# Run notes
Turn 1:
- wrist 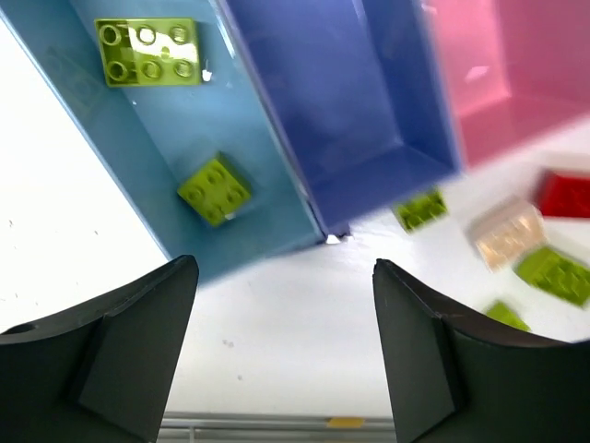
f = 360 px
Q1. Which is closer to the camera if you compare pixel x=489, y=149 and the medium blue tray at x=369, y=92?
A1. pixel x=489, y=149

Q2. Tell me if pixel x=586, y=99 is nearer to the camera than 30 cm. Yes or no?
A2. yes

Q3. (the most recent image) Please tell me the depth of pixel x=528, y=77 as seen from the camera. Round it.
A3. 21 cm

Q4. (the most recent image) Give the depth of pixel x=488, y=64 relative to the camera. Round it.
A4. 22 cm

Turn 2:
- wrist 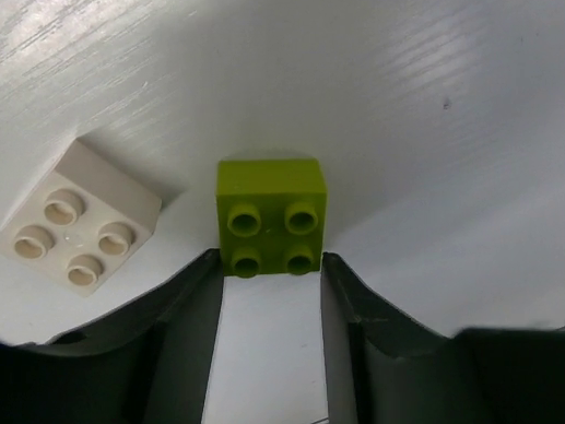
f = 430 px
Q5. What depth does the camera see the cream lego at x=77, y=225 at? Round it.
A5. 12 cm

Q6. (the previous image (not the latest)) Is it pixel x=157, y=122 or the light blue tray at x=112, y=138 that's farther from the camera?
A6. pixel x=157, y=122

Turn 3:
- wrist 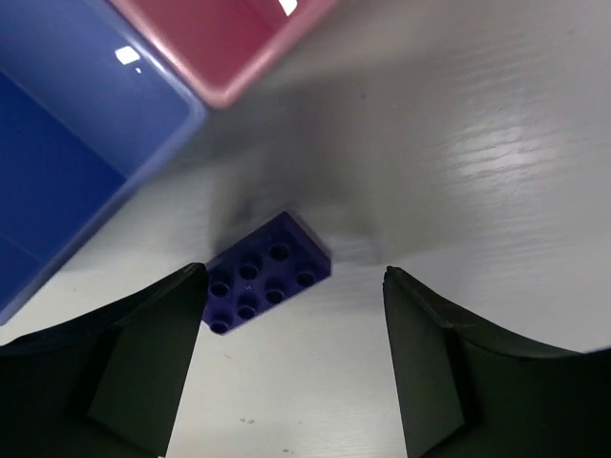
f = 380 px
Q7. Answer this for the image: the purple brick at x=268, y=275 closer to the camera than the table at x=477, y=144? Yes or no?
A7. no

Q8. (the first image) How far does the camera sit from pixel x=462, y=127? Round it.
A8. 22 cm

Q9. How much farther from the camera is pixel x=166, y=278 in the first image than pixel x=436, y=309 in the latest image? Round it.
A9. 2 cm

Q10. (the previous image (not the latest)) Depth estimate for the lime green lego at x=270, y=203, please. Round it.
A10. 13 cm

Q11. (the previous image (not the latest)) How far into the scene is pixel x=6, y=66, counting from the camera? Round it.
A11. 11 cm

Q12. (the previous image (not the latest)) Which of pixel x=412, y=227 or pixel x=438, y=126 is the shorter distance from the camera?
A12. pixel x=438, y=126

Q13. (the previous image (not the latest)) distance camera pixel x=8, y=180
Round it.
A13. 13 cm

